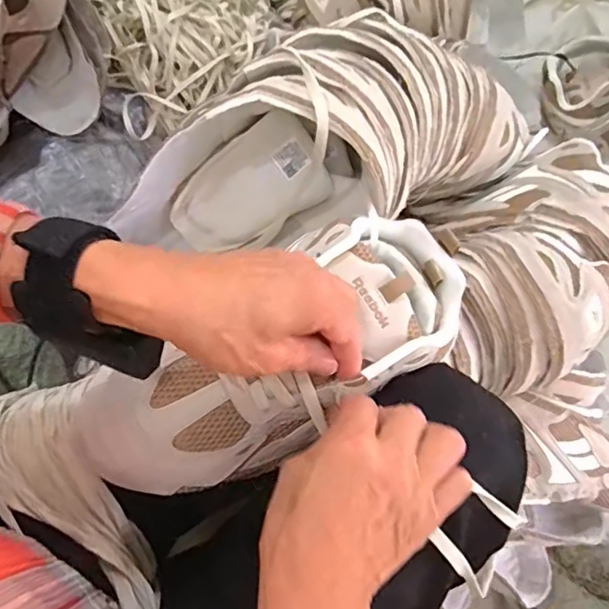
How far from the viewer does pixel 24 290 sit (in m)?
0.249

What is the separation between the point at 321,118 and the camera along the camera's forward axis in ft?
1.219

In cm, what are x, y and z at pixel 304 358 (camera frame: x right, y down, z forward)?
(0.0, 2.9, 29.7)

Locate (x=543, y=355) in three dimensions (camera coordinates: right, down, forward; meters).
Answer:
(0.204, 0.044, 0.477)

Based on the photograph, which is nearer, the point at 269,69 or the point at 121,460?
the point at 121,460

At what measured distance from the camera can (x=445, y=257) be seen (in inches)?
14.91

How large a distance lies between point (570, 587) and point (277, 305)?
651 mm

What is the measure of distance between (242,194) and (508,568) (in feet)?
1.679

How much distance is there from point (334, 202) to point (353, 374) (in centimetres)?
19.2

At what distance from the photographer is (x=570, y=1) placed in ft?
3.416

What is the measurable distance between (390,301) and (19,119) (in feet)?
2.083

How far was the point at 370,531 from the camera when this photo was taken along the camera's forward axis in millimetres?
257

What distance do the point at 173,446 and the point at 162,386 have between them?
0.116 feet

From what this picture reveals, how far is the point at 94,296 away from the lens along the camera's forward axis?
24.7cm

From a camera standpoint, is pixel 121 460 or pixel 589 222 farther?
pixel 589 222

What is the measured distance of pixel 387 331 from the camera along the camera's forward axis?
0.339 m

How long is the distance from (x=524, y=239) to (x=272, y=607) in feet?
1.194

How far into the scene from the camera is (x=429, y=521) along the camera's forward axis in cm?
27.3

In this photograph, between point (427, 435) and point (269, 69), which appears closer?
point (427, 435)

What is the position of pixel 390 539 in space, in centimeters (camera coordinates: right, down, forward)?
(4.0, 11.0, 26.2)

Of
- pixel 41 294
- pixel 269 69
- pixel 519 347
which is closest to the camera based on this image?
pixel 41 294

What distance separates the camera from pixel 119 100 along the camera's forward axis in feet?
2.580

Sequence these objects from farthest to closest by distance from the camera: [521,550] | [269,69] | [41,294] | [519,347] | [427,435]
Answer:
[521,550] → [519,347] → [269,69] → [427,435] → [41,294]
